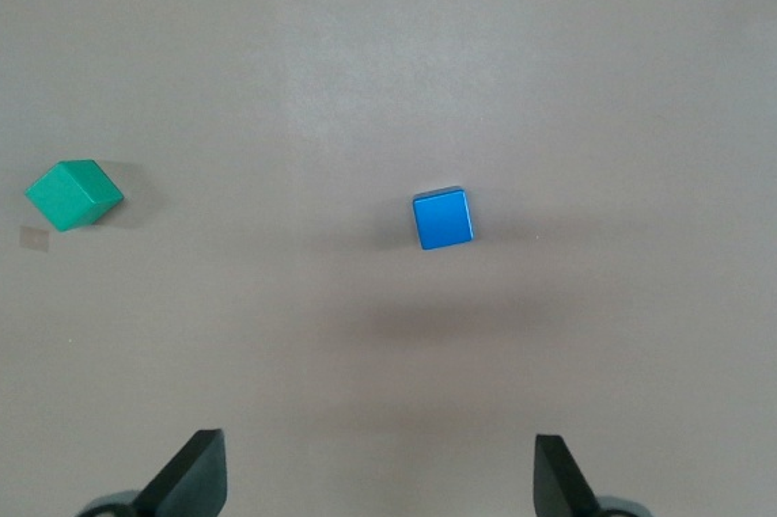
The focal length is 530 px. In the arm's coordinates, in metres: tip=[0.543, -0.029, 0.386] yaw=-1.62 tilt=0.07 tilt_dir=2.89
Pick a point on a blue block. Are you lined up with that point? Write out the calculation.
Blue block: pixel (444, 224)
Spot straight below the gripper: (410, 241)
Error right in the image ≈ 0.034 m
Error up in the image ≈ 0.023 m
Image right, in the arm's axes = (cos(yaw), sin(yaw)) = (cos(-1.62), sin(-1.62)) = (-0.049, -0.999)
Image up, in the arm's axes = (-sin(yaw), cos(yaw)) = (0.999, -0.049)
Move = error right × image right + error up × image up = 0.034 × (-0.049, -0.999) + 0.023 × (0.999, -0.049) = (0.021, -0.035) m
New position = tip + move = (0.543, -0.029) + (0.021, -0.035) = (0.564, -0.064) m
Distance to move = √(0.021² + (-0.035)²) = 0.041 m
Lined up (within 0.02 m)? 0.041 ≥ 0.02, so no
